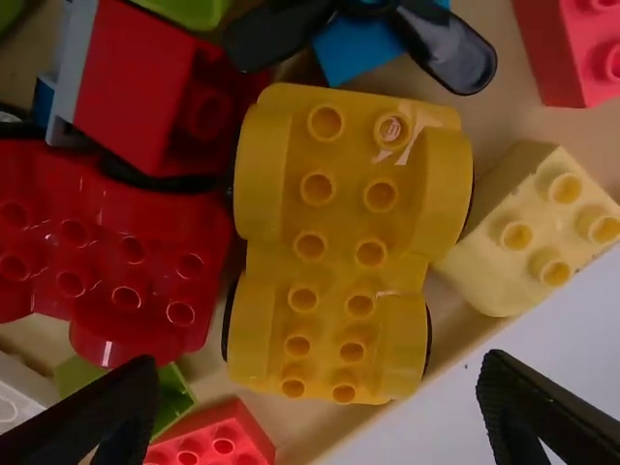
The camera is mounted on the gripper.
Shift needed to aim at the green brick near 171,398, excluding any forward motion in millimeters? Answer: 54mm to the left, 41mm down.
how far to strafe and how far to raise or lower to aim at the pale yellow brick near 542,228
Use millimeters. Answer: 60mm to the right, 30mm up.
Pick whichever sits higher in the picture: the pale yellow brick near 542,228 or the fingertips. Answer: The pale yellow brick near 542,228.
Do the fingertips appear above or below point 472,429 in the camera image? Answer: Above.
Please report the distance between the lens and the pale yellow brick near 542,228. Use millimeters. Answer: About 101mm.
